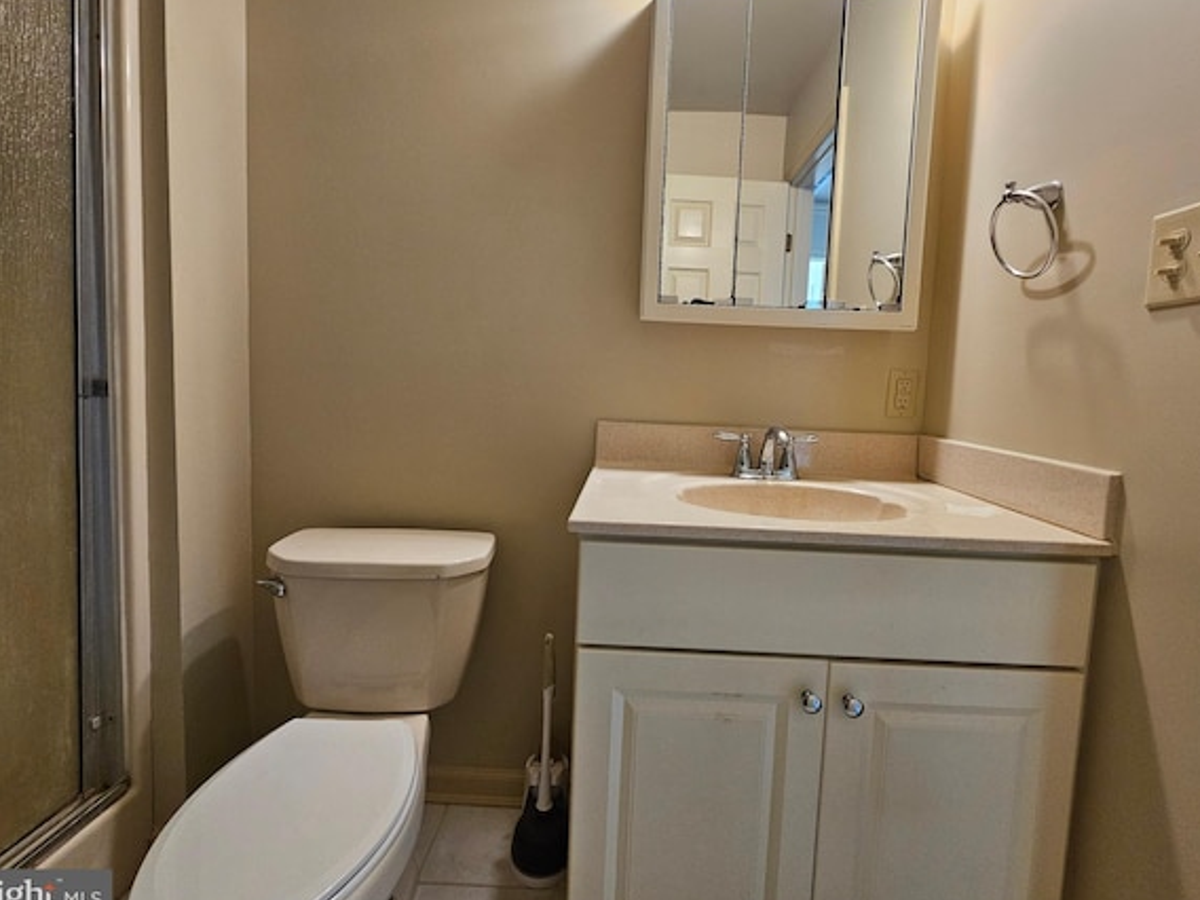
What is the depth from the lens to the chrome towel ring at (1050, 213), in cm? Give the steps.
Edge pixels: (1026, 186), (1026, 281)
Actual span parallel to the image plane ≈ 14.9 cm
Span in the image = 281 - 186 = 95 px
Focal length ≈ 560 px
Distance = focal length × actual span / span in the image = 560 × 14.9 / 95 = 87.8 cm
